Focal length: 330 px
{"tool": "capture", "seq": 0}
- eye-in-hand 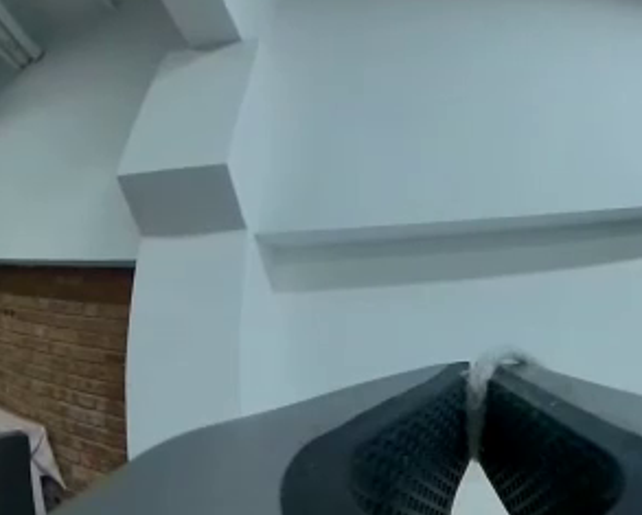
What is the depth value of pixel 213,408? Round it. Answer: 98 cm from the camera.
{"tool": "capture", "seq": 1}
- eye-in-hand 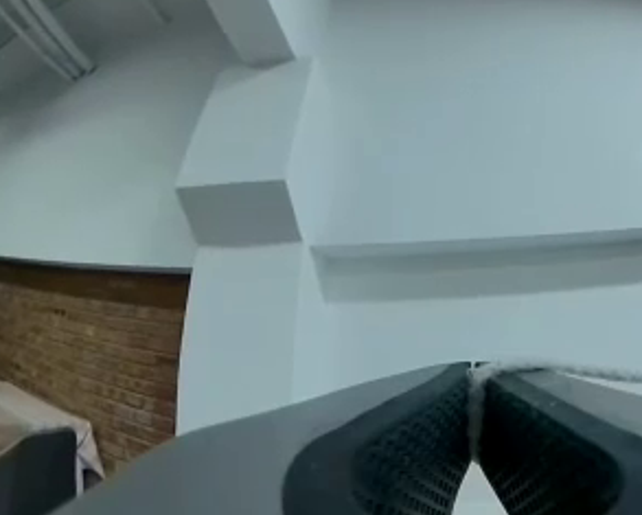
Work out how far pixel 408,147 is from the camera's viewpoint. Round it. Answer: About 111 cm from the camera.
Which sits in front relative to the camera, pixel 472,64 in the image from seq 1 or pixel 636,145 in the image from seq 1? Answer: It's pixel 636,145 in the image from seq 1.
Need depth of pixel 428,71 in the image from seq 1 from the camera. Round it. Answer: Its depth is about 119 cm.
